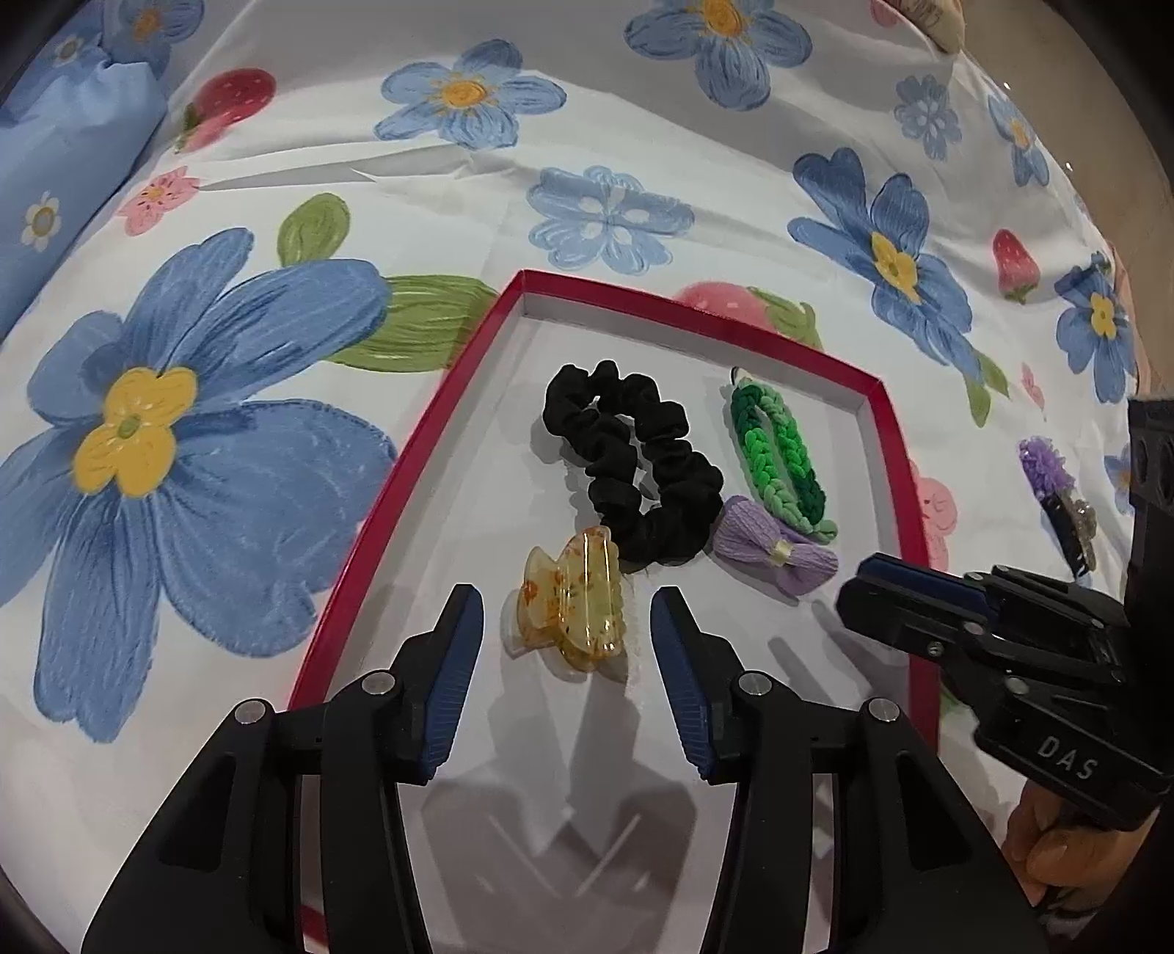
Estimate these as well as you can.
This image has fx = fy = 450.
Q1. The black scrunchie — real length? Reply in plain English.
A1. The longest measurement of the black scrunchie is around 8.3 centimeters.

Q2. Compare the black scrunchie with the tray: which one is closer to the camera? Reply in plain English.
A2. Comparing how far the black scrunchie and the tray are from the camera, the nearer is the tray.

